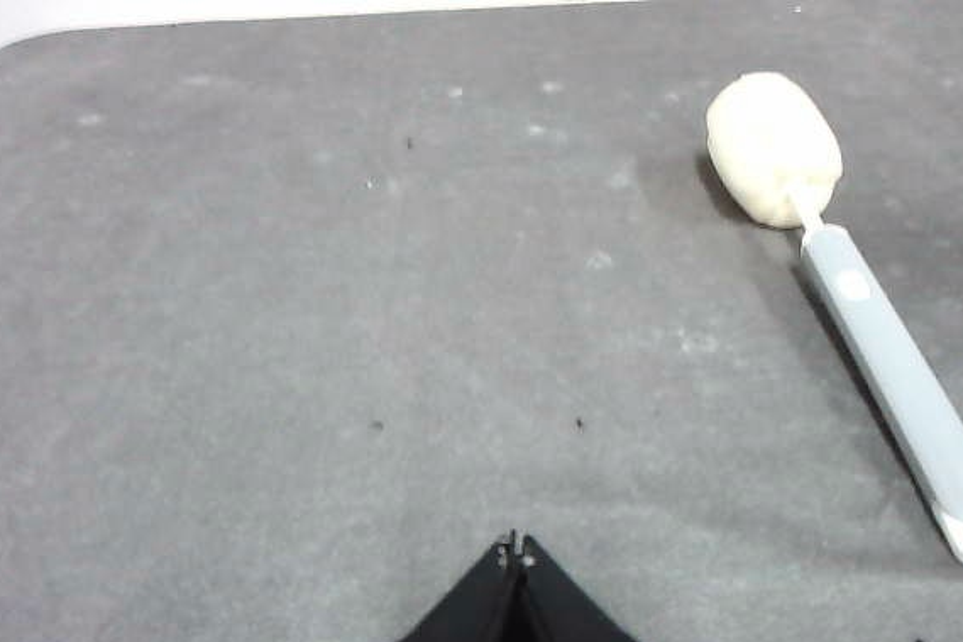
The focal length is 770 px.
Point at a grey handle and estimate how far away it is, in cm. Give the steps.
Pixel: (951, 473)
Edge pixels: (885, 414), (940, 384)
Apparent size = sqrt((940 - 885)^2 + (414 - 384)^2) = 63 px
Actual size ≈ 2.0 cm
Depth = focal length * actual size / apparent size = 770 * 2.0 / 63 = 24.4 cm
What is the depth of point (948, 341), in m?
0.303
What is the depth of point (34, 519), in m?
0.246
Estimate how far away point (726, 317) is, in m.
0.318
